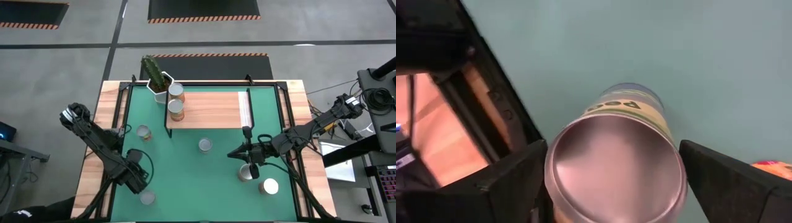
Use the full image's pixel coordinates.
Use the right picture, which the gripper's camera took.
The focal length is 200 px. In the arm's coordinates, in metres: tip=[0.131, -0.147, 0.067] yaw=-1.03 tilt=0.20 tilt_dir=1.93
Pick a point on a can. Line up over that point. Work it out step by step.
Can: pixel (616, 164)
Spot straight below the gripper: (614, 148)
Offset right in the image ≈ 0.004 m
Offset up in the image ≈ 0.002 m
Image right, in the arm's axes = (cos(yaw), sin(yaw)) = (cos(-1.03), sin(-1.03)) = (0.515, -0.857)
Image up, in the arm's axes = (-sin(yaw), cos(yaw)) = (0.857, 0.515)
Move = offset right × image right + offset up × image up = 0.004 × (0.515, -0.857) + 0.002 × (0.857, 0.515) = (0.004, -0.002) m
New position = tip + move = (0.131, -0.147) + (0.004, -0.002) = (0.135, -0.149) m
Length of the move = √(0.004² + (-0.002)²) = 0.004 m
Lined up already (within 0.02 m)? 0.004 < 0.02, so yes
